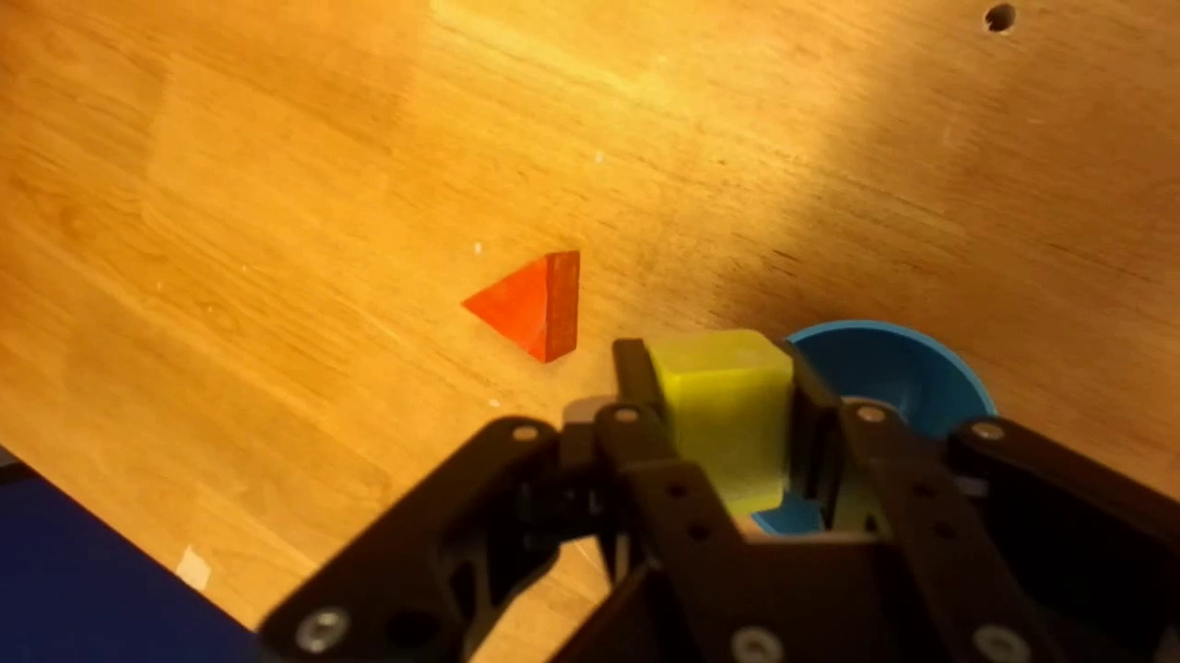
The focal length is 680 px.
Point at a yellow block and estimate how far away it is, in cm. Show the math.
Position in the image: (728, 415)
Edges: (713, 331), (762, 510)
Size in the image = √((762 - 713)² + (510 - 331)²) = 186 px
Physical size ≈ 4.3 cm
Depth = focal length × physical size / size in the image = 680 × 4.3 / 186 = 15.7 cm
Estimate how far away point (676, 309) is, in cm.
30.1
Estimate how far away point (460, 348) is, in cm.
34.3
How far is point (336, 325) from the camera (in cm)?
36.8
